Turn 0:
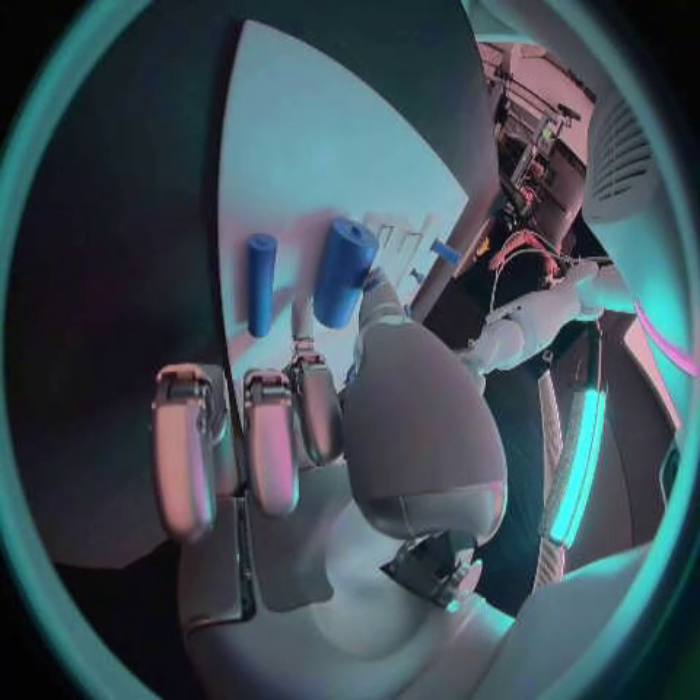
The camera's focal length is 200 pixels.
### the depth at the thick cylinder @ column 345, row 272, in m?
0.122 m.

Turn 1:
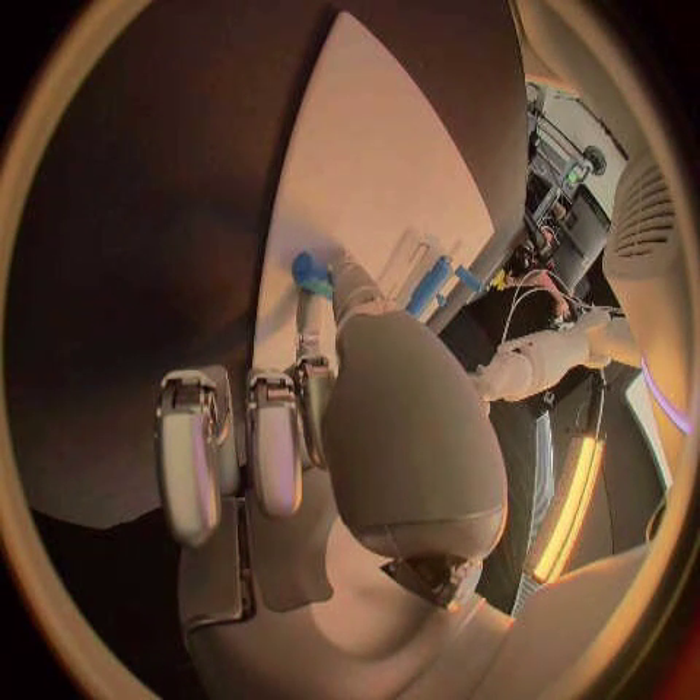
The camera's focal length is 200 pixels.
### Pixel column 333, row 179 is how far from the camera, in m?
0.079 m.

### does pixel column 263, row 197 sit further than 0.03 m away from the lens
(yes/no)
Yes.

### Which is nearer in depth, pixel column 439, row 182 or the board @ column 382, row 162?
The board @ column 382, row 162.

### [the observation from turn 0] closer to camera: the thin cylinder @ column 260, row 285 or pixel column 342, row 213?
The thin cylinder @ column 260, row 285.

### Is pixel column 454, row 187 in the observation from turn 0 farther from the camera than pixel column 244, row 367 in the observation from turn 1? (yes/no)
Yes.

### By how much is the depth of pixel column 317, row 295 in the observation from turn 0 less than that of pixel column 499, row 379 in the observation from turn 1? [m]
0.191 m.

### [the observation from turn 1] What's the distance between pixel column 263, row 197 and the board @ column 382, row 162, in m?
0.063 m.

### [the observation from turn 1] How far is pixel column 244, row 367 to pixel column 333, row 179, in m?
0.123 m.

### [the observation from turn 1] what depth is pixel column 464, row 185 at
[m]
0.139 m.

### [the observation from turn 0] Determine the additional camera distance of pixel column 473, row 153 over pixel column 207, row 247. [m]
0.116 m.

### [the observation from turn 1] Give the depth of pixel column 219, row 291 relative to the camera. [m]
0.086 m.

